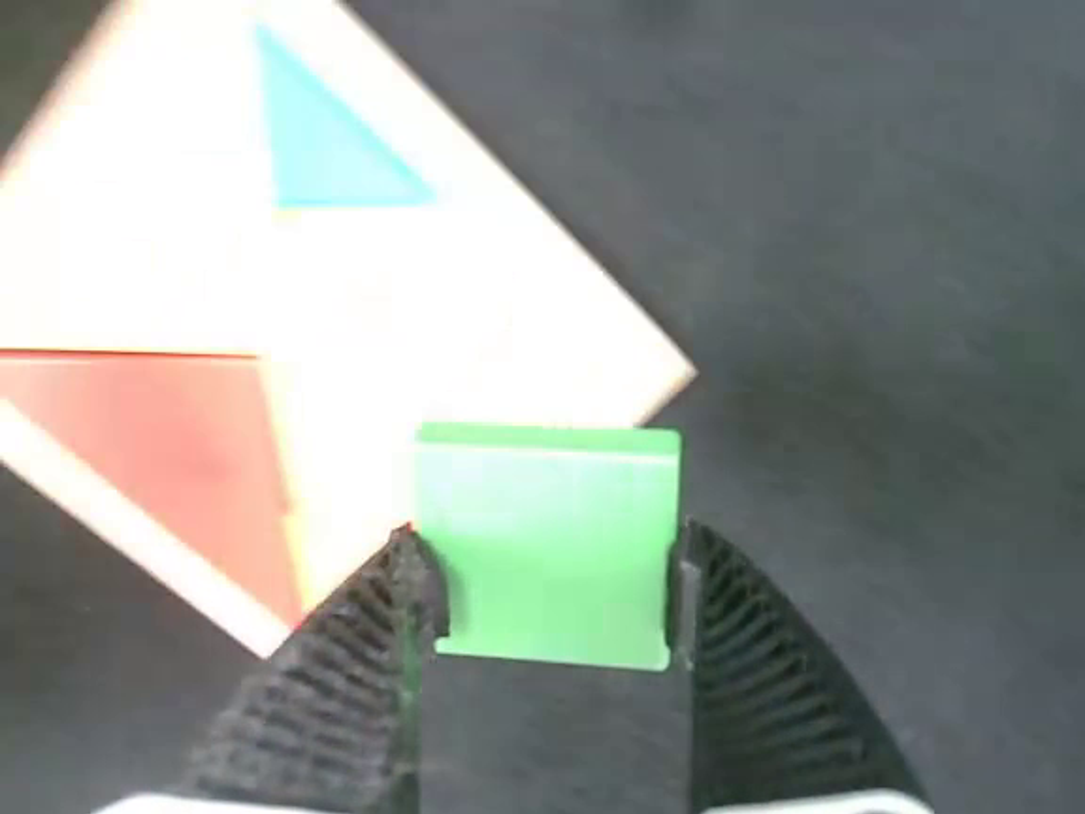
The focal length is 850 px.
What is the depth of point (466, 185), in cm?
17.8
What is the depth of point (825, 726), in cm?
9.0
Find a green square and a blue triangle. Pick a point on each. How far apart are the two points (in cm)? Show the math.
Green square: at (550, 526), depth: about 12.5 cm
Blue triangle: at (332, 161), depth: about 17.5 cm
Difference in the image plane: about 8.4 cm
Depth difference = 17.5 - 12.5 = 5.0 cm
Straight-line distance = sqrt(difference in the image plane^2 + depth difference^2) = sqrt(8.4^2 + 5.0^2) = 9.8 cm
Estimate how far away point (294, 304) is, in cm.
18.4
